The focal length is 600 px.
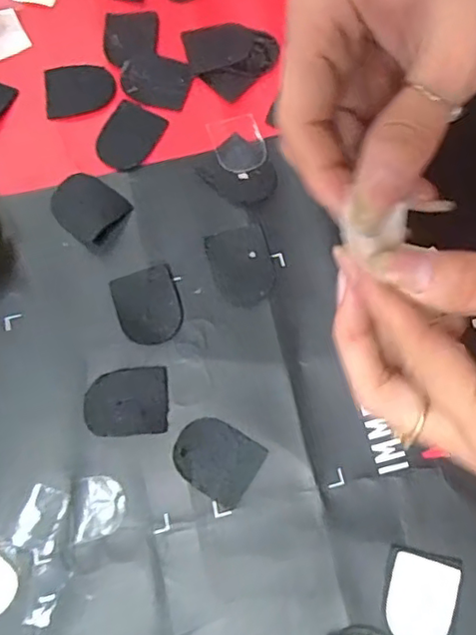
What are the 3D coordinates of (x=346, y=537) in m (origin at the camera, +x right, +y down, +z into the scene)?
(0.043, 0.085, 0.239)

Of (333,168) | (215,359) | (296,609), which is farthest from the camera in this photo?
(215,359)

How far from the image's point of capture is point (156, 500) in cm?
24.7

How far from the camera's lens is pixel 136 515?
24.6cm

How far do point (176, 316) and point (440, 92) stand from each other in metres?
0.14

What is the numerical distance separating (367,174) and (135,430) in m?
0.14

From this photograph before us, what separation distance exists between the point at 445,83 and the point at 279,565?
18.3 cm

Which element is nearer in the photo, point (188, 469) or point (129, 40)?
point (188, 469)

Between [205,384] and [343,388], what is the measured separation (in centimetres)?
5.8

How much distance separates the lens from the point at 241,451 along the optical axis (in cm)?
24.9

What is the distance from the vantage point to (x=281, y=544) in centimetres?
23.9

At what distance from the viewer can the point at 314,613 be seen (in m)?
0.23

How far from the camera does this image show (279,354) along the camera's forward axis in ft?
0.85

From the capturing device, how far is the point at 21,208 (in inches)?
11.01

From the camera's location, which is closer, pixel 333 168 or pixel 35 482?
pixel 333 168

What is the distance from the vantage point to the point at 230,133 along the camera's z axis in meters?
0.28

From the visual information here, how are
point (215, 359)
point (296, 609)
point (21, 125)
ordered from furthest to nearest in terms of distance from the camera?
1. point (21, 125)
2. point (215, 359)
3. point (296, 609)

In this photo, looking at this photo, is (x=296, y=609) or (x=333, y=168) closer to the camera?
(x=333, y=168)

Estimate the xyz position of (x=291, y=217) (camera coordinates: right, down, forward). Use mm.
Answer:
(25, -47, 272)

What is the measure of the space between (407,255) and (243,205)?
107mm

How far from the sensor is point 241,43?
29.1 cm

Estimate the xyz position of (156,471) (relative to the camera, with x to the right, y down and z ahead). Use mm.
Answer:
(-32, 61, 249)

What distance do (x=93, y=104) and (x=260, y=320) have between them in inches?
5.42
